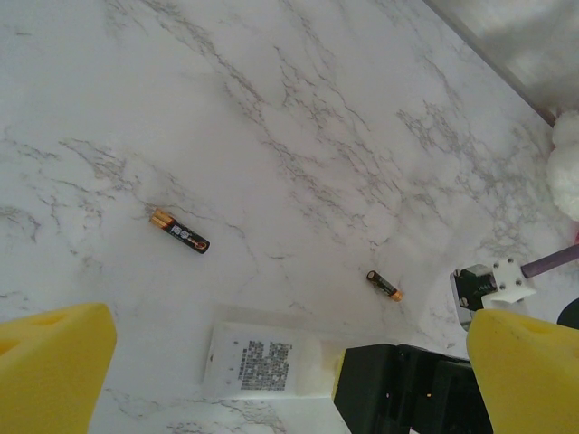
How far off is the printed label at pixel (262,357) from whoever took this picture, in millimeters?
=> 265 mm.
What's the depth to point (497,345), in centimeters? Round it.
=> 8 cm.
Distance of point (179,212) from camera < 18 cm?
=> Nope.
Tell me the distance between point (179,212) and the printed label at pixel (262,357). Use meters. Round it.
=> 0.12 m.
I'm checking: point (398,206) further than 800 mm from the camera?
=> Nope.
